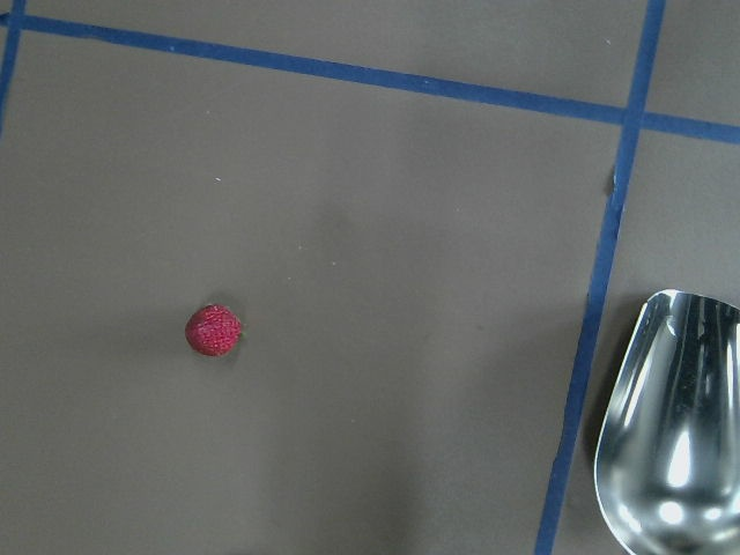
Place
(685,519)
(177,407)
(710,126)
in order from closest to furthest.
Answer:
(685,519)
(710,126)
(177,407)

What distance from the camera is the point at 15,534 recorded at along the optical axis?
35.4 centimetres

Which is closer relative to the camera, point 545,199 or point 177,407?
point 545,199

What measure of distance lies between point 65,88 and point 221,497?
0.931 feet

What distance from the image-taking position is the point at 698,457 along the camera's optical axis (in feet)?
0.934

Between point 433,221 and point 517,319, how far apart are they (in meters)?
0.077

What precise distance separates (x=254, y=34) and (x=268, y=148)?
73 millimetres

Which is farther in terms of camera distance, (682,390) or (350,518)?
(350,518)

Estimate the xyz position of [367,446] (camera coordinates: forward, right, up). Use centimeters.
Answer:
(32.8, -0.3, -10.5)

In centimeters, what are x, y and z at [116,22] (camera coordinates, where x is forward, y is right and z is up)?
(34.5, -16.5, 16.4)

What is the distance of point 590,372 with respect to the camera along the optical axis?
313 millimetres

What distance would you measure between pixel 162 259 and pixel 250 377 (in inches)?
3.71

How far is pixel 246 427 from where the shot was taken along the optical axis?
0.336 m

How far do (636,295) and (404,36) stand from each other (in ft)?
0.677

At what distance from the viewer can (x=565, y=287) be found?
1.030 feet

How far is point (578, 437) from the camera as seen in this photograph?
1.028 feet

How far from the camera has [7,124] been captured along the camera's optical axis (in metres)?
0.354

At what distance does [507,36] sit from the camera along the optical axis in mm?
317

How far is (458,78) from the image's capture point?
0.321 meters

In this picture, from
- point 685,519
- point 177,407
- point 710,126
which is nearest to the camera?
point 685,519

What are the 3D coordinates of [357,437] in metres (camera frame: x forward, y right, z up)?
(0.328, -0.008, -0.099)

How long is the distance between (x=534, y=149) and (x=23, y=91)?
33.2 centimetres

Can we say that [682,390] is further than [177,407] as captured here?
No
